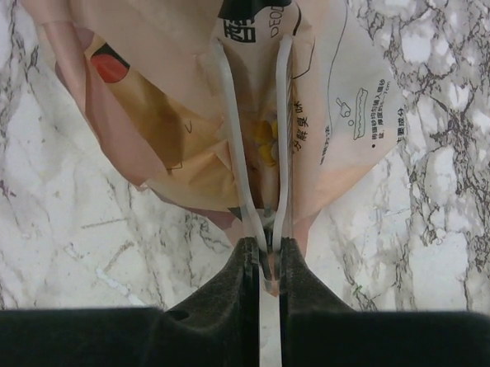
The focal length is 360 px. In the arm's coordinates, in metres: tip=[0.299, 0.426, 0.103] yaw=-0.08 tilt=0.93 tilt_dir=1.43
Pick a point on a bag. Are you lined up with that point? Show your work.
Bag: at (127, 51)
Where the gripper would land if it went straight down: (268, 235)
Error right in the picture ≈ -0.049 m
Error up in the picture ≈ 0.067 m
Picture right, in the arm's axes = (cos(yaw), sin(yaw)) = (cos(-0.08), sin(-0.08)) = (0.997, -0.080)
Picture up, in the arm's axes = (-sin(yaw), cos(yaw)) = (0.080, 0.997)
Move = error right × picture right + error up × picture up = -0.049 × (0.997, -0.080) + 0.067 × (0.080, 0.997) = (-0.043, 0.071) m
New position = tip + move = (0.299, 0.426) + (-0.043, 0.071) = (0.256, 0.497) m
Distance to move = √((-0.043)² + 0.071²) = 0.083 m
Lined up (within 0.02 m)? 0.083 ≥ 0.02, so no
